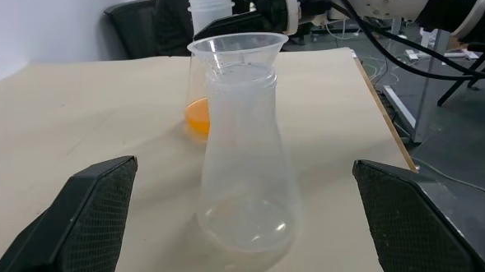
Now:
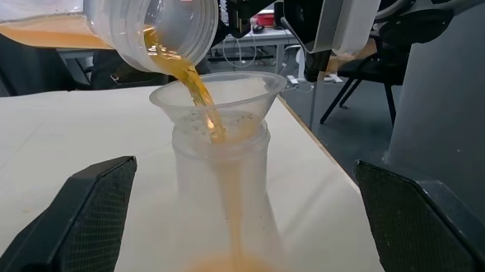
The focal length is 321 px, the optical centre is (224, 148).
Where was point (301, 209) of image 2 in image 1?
hidden
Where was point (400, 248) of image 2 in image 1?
on the gripper
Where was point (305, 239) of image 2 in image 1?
hidden
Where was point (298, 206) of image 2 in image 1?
hidden
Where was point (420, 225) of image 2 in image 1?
on the gripper
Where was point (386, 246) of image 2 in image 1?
on the gripper
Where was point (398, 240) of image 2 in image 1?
on the gripper
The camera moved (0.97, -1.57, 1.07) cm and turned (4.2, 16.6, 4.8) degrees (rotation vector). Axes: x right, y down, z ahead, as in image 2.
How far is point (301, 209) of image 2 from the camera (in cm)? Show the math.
Same point in image 1: hidden, so can't triangulate
Estimated depth ≈ 33.3 cm
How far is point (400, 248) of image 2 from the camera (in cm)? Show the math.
Same point in image 1: it moves with the camera, so can't triangulate
Estimated depth ≈ 7.5 cm
